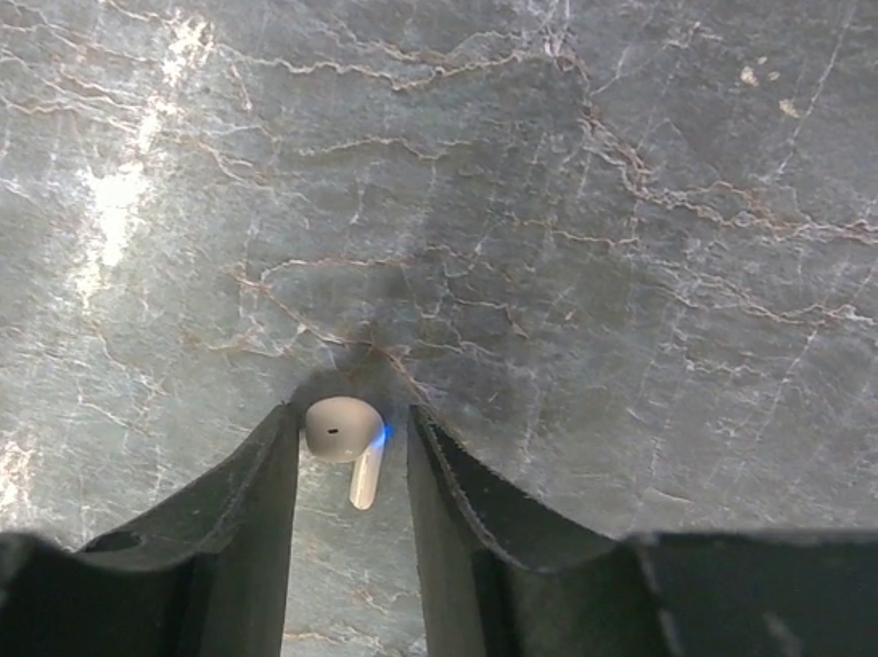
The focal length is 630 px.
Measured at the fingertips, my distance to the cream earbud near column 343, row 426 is 0.1 inches.
